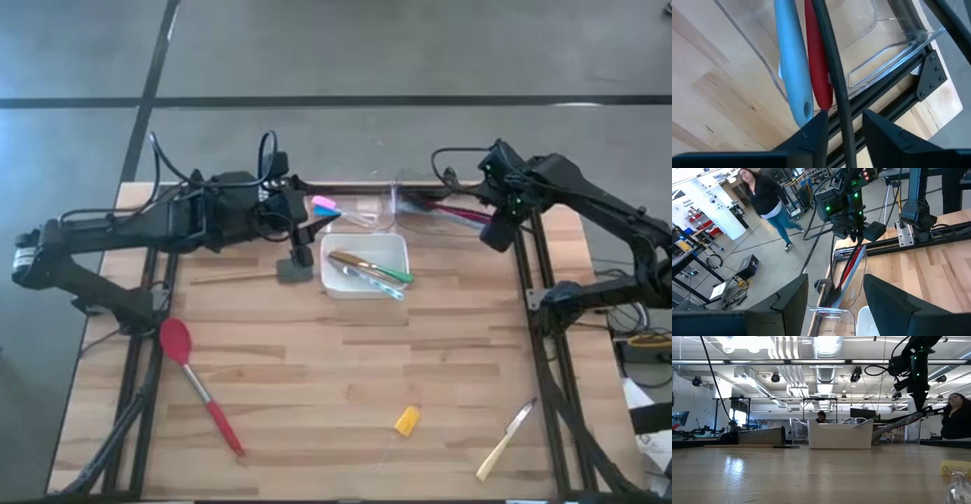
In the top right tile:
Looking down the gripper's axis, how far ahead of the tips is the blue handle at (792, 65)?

~1.4 cm

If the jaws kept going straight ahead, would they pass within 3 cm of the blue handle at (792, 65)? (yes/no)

no

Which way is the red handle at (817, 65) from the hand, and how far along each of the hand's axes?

2.1 cm to the left, 3.0 cm up and 1.9 cm forward

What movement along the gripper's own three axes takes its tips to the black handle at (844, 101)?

0.4 cm to the left, 1.5 cm up and 0.8 cm back

